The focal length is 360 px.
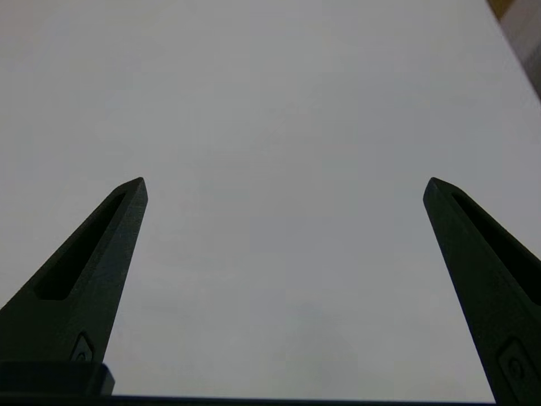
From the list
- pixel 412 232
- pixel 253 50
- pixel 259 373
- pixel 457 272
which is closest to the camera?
pixel 457 272

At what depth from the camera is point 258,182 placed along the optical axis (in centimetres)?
26.0

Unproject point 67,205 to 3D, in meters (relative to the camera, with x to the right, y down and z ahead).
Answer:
(-0.132, 0.002, 0.228)

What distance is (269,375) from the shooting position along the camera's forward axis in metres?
0.20

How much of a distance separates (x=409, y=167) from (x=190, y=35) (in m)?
0.23

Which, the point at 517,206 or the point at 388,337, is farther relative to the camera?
the point at 517,206

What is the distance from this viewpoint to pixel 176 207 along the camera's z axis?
9.34 inches

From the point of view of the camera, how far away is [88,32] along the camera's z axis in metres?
0.32

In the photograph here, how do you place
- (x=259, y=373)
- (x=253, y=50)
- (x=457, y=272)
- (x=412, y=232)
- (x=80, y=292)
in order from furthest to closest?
1. (x=253, y=50)
2. (x=412, y=232)
3. (x=259, y=373)
4. (x=457, y=272)
5. (x=80, y=292)

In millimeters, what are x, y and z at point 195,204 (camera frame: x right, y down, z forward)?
(-50, 1, 241)

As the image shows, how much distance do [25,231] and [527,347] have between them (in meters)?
0.25

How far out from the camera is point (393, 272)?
0.24 m

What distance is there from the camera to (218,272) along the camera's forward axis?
8.60 inches

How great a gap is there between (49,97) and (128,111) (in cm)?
6.0

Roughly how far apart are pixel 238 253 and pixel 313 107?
15.5 cm

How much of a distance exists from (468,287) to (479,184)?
0.750 feet

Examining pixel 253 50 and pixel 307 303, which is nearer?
pixel 307 303

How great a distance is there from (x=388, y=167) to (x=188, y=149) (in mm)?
156

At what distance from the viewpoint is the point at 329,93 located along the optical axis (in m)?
0.33

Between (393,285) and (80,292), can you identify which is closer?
(80,292)

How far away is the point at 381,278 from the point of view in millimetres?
236

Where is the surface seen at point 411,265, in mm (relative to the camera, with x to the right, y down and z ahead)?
(93, 42, 247)

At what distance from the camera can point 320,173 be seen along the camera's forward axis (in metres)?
0.28
